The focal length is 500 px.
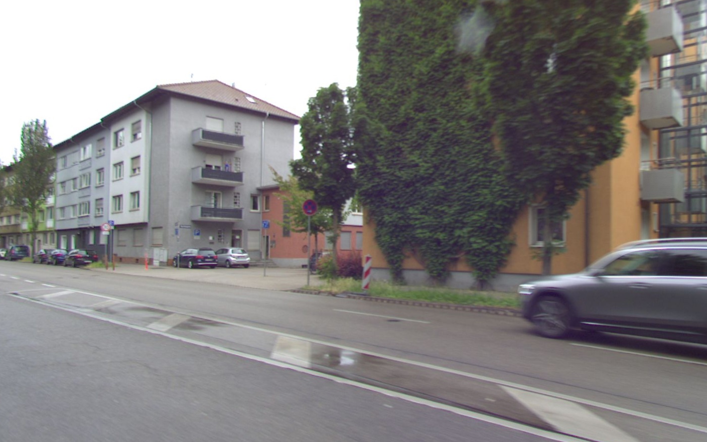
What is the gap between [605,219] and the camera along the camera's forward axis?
14.7 meters

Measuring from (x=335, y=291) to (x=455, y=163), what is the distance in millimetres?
6378

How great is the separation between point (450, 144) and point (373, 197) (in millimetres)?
4078

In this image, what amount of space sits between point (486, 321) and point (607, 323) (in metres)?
3.71

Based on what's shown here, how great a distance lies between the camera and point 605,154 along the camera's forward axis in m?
12.0

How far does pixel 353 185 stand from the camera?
1786cm

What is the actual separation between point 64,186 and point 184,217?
29.6 metres

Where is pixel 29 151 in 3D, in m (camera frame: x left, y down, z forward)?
(34.28, -7.10, 56.68)

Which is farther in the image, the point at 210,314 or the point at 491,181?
the point at 491,181

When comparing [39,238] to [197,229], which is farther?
[39,238]

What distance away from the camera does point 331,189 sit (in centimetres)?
1752

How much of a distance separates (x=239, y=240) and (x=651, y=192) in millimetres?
33616

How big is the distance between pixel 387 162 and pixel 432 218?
3246 millimetres

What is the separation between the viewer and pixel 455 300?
1372cm

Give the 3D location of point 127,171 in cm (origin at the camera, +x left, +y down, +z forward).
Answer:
(1962, -419, 4577)

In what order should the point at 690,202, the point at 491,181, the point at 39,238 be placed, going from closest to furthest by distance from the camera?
the point at 491,181 < the point at 690,202 < the point at 39,238

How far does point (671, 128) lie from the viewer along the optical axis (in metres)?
18.1

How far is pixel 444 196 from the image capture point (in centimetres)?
1857

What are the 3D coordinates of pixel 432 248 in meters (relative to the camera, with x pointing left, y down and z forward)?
(-2.97, 1.01, 18.49)

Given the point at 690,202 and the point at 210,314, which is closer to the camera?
the point at 210,314

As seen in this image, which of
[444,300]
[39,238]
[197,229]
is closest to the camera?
[444,300]

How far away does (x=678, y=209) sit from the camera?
19.0 m

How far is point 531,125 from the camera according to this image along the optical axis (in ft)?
36.9
